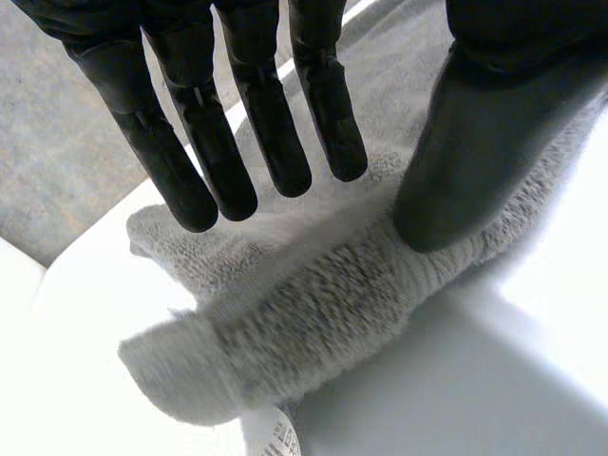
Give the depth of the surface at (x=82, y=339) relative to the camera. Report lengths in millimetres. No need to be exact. 417 millimetres
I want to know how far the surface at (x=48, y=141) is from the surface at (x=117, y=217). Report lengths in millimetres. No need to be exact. 154 millimetres
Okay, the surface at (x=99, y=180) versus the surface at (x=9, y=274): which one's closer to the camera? The surface at (x=9, y=274)
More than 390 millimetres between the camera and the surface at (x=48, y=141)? Yes
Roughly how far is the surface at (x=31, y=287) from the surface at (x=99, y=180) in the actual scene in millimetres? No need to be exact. 195 millimetres
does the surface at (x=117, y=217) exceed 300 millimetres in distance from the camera Yes
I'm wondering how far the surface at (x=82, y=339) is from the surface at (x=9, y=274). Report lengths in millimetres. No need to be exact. 229 millimetres
